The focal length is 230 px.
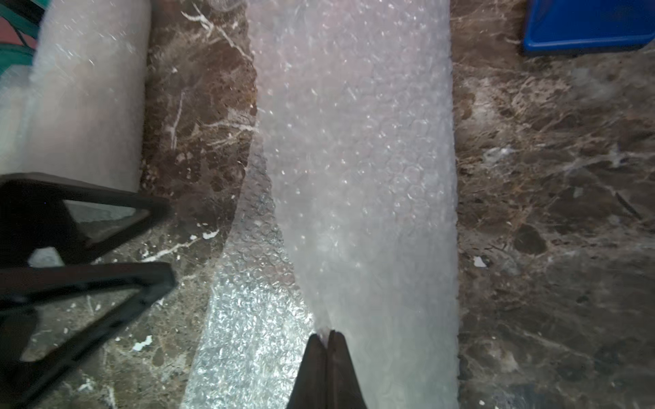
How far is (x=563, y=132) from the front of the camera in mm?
140

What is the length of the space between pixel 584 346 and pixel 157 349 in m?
0.33

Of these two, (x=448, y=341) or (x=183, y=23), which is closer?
(x=448, y=341)

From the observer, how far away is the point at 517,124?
0.492ft

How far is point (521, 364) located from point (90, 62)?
0.45m

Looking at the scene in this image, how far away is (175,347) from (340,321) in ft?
0.58

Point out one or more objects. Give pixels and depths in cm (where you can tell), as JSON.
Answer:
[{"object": "loose bubble wrap sheet", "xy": [354, 141]}, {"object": "blue tape dispenser", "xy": [588, 25], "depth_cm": 12.7}]

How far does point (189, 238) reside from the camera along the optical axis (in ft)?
0.79

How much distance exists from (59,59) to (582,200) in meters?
0.47

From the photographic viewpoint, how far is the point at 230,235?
0.22 meters

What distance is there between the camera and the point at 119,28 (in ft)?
0.94

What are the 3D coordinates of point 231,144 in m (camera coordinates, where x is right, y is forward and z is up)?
(-0.098, 0.240, 0.064)

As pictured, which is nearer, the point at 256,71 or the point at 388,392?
the point at 388,392

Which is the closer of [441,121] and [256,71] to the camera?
[441,121]

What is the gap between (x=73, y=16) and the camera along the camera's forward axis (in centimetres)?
25.8

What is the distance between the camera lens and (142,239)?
268 millimetres

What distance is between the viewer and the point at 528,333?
0.430 feet

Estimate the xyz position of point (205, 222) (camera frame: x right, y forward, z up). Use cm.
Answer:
(-12.2, 23.6, -1.3)
